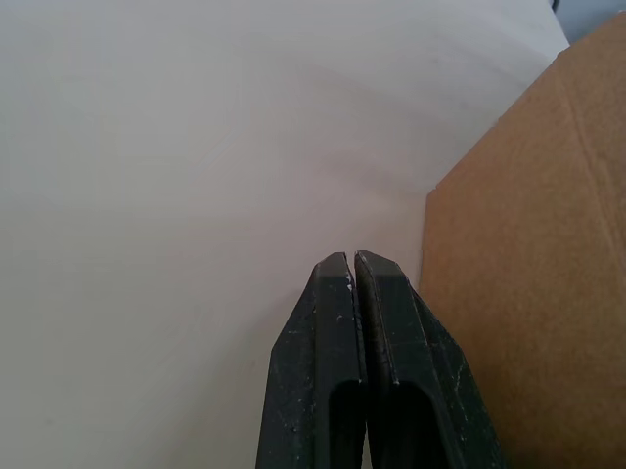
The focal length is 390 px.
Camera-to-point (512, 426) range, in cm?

7.1 cm

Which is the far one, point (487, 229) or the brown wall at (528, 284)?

point (487, 229)

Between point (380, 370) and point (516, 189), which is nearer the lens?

point (380, 370)

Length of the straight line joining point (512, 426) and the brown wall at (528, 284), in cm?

2.7 cm

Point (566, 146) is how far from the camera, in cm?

8.0 cm

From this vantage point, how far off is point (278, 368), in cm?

6.1 cm

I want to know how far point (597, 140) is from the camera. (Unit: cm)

7.3 cm

